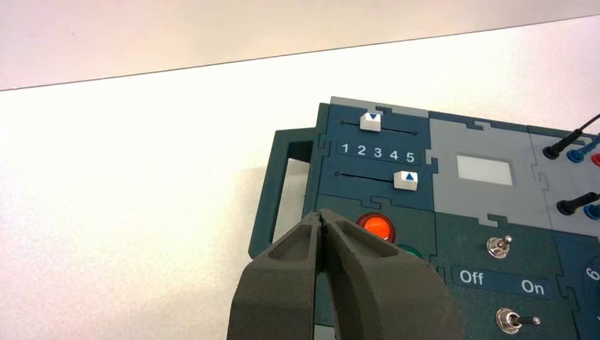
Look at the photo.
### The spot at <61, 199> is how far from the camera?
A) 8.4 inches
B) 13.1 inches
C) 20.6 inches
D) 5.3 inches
B)

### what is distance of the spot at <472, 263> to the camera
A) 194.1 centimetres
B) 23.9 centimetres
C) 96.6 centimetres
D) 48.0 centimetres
B)

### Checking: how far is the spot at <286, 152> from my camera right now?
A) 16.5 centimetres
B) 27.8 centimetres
B)

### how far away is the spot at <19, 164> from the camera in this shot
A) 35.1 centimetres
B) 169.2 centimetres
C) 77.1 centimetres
A)

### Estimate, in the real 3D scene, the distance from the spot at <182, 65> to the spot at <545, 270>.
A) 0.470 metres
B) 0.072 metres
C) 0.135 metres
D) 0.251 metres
A)

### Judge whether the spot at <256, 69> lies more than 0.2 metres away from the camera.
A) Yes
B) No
A)

